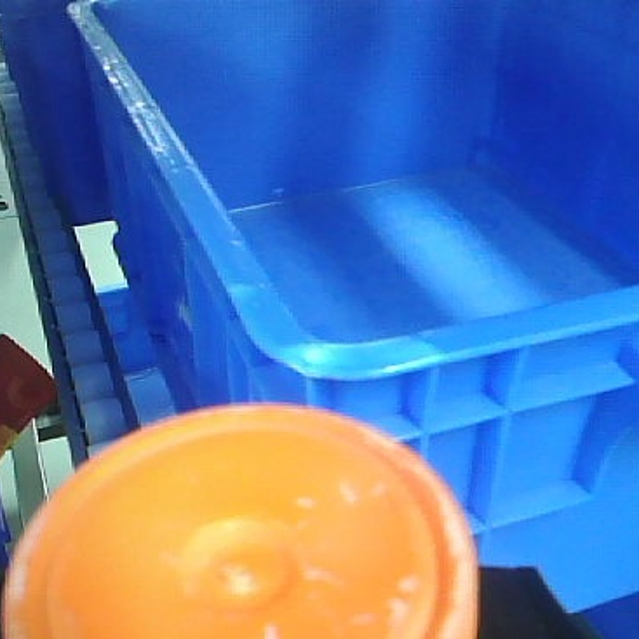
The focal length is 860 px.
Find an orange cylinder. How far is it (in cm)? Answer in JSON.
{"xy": [239, 594], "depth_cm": 8.4}
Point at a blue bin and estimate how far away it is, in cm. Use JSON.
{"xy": [410, 349], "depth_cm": 22.3}
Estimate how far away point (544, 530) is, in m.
0.299
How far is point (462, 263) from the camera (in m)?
0.574
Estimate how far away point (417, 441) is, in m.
0.244
